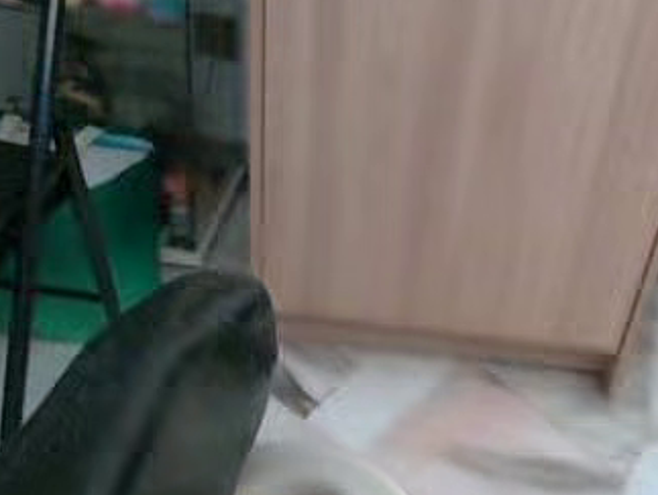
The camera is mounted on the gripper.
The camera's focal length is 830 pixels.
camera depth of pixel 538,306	113.0 cm
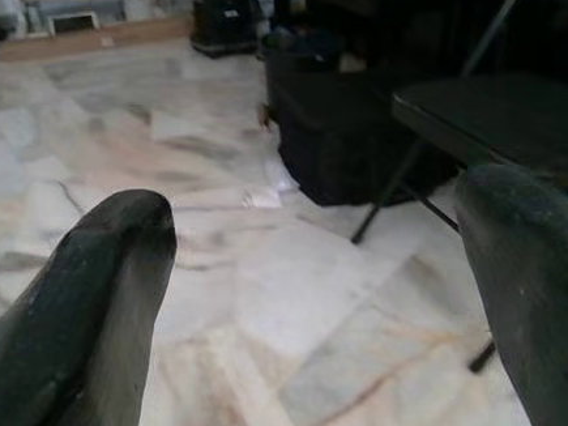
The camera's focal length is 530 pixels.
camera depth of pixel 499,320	8.9 cm
